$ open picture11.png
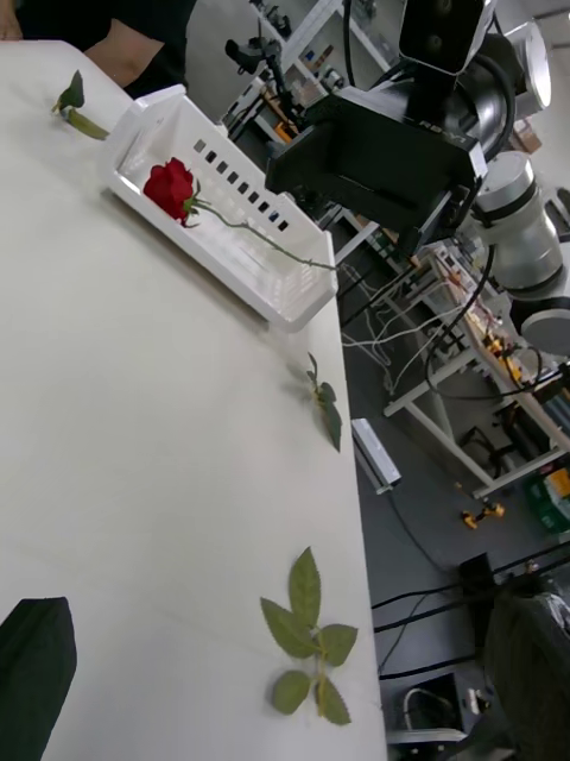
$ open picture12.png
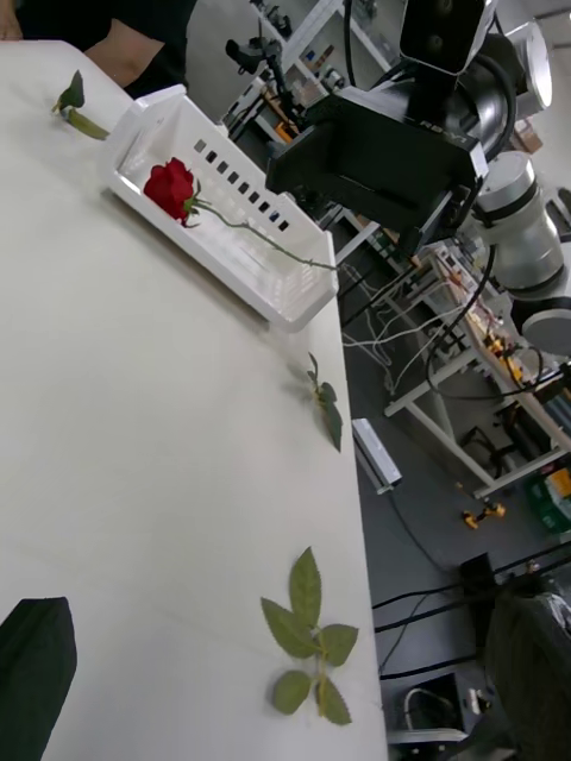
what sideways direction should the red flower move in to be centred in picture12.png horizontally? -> right
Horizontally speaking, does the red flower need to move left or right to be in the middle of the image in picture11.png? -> right
